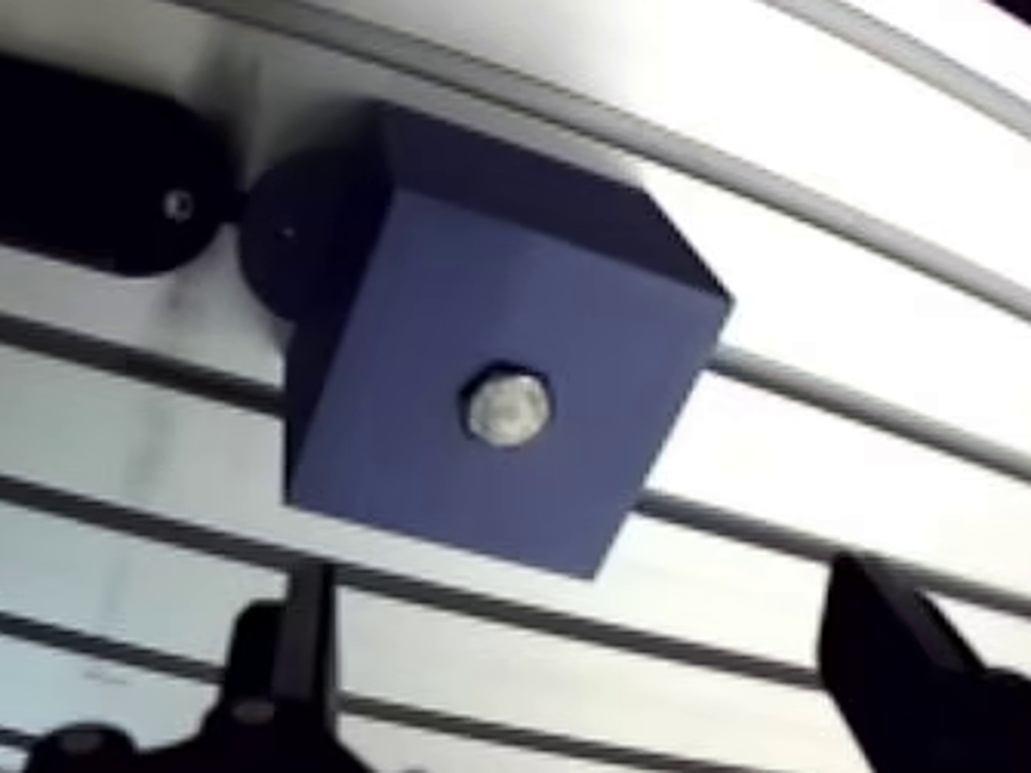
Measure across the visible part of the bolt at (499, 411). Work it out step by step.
Physical size ~ 1.7 cm
Edge pixels: (466, 411), (549, 411)
Size in pixels = 549 - 466 = 83 px
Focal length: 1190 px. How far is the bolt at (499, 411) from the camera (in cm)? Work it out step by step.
Distance = focal length * physical size / size in pixels = 1190 * 1.7 / 83 = 24.4 cm
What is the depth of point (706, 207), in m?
0.295
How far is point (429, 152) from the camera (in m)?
0.247
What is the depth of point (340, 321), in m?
0.239
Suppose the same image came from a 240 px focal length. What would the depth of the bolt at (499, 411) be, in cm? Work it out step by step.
Distance = focal length * physical size / size in pixels = 240 * 1.7 / 83 = 4.9 cm
